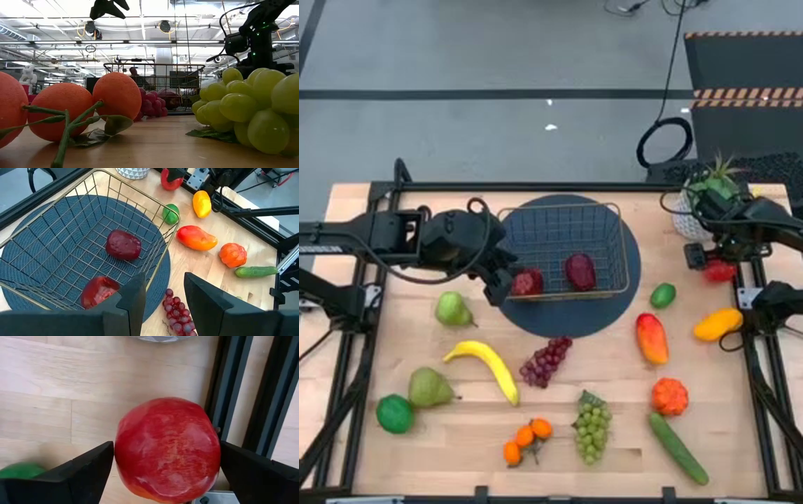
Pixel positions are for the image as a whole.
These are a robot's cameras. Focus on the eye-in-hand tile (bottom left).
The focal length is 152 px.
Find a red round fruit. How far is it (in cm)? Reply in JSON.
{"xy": [167, 448], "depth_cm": 8.3}
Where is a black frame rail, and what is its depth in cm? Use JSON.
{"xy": [262, 406], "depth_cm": 15.1}
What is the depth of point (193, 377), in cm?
14.8
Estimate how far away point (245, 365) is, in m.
0.13
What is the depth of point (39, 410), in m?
0.14
